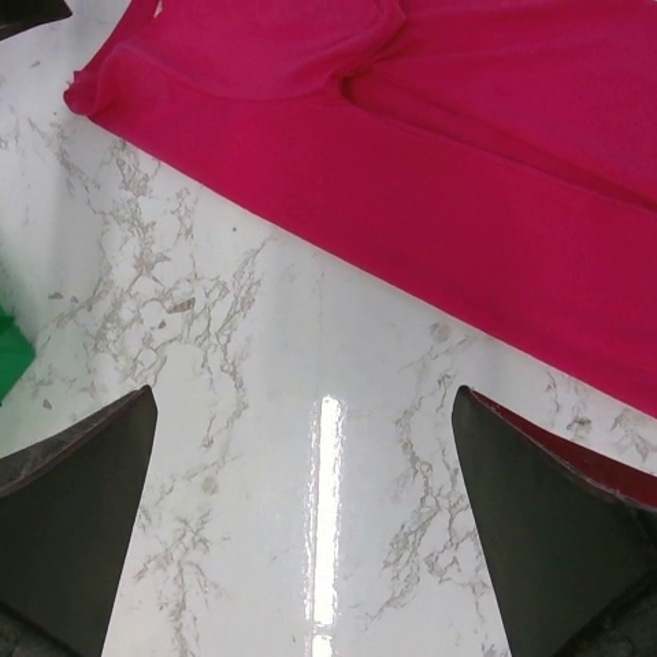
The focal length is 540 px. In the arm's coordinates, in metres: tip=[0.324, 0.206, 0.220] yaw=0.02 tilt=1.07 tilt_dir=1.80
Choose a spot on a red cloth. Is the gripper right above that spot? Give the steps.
Red cloth: at (531, 163)
Spot straight below the gripper: (418, 413)
Error right in the image ≈ 0.077 m
Error up in the image ≈ 0.151 m
Image right, in the arm's axes = (cos(yaw), sin(yaw)) = (cos(0.02), sin(0.02)) = (1.000, 0.020)
Image up, in the arm's axes = (-sin(yaw), cos(yaw)) = (-0.020, 1.000)
Move = error right * image right + error up * image up = 0.077 * (1.000, 0.020) + 0.151 * (-0.020, 1.000) = (0.074, 0.153) m
Target = tip + move = (0.324, 0.206) + (0.074, 0.153) = (0.398, 0.359) m
Distance to move = sqrt(0.074^2 + 0.153^2) = 0.170 m
Lined up (within 0.02 m)? 0.170 >= 0.02, so no
